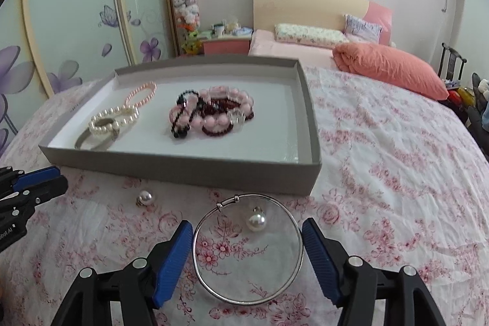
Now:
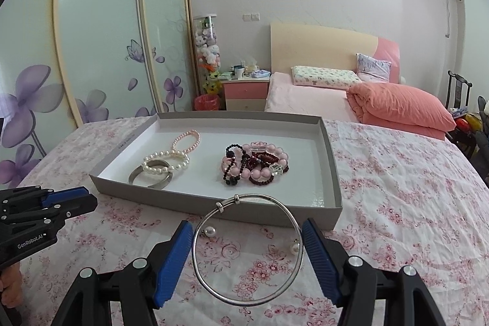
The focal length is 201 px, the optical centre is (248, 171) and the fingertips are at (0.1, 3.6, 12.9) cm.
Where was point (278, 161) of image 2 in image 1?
[239, 106]
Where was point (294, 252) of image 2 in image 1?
[253, 227]
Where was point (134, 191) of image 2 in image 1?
[78, 156]
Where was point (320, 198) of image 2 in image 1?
[294, 151]
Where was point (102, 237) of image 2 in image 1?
[48, 213]
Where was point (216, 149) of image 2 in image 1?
[171, 99]
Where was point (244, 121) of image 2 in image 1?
[207, 67]
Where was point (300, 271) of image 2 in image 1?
[259, 255]
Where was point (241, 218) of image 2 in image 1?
[186, 179]
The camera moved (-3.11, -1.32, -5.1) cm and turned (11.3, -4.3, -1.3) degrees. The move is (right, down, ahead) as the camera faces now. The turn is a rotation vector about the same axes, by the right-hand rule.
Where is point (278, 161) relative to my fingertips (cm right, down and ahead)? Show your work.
Match in image 1: (239, 106)
Lens distortion: small
With the camera's turn undone = (239, 106) rotated by (-11.3, 4.3, 1.3) degrees = (255, 148)
Disparity in x = 255 − 278 = -23 px
Pixels from centre = 255 − 248 = 7 px
Depth = (focal length × move right − pixels from centre × move ahead) ÷ disparity = (201 × (-3.11) − 7 × (-5.1)) ÷ (-23) = (-625.11 − (-35.7)) ÷ (-23) = -589.41 ÷ (-23) = 25.6 cm
Right of the camera = (x − centre x) × depth ÷ focal length = (278 − 248) × 25.6 ÷ 201 = 3.8 cm
Down from the camera = (y − centre y) × depth ÷ focal length = (161 − 171) × 25.6 ÷ 201 = -1.3 cm
Offset = (right, down, depth) − fingertips = (3.8, -1.3, 25.6) − (0.1, 3.6, 12.9) = (3.7, -4.9, 12.7) cm
Between the fingers? no
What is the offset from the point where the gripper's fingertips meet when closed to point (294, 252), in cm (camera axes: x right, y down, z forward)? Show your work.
Match in image 1: (253, 227)
Lens distortion: too large to triangulate
Estimated depth ≈ 16.8 cm
Right of the camera ≈ 4.2 cm
Down from the camera ≈ 7.3 cm
Offset = (right, down, depth) − fingertips = (4.2, 7.3, 16.8) − (0.1, 3.6, 12.9) = (4.1, 3.7, 3.9) cm
Between the fingers? no
